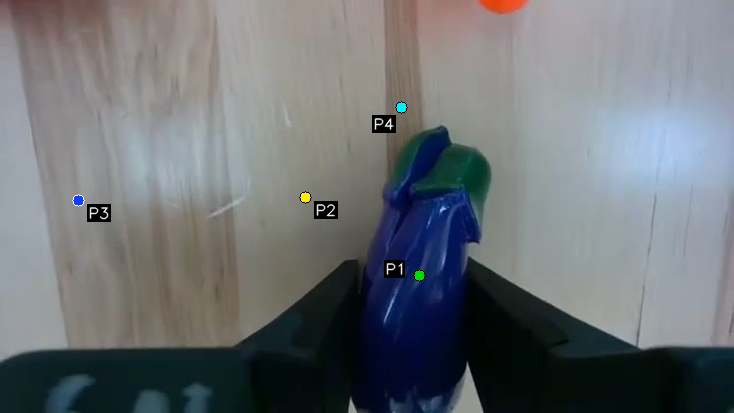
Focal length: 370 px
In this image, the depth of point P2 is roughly 10.8 centimeters.
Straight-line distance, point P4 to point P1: 5.1 centimeters.
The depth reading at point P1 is 8.6 centimeters.
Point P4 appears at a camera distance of 10.9 centimeters.
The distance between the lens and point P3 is 9.9 centimeters.
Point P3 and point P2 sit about 6.0 centimeters from each other.
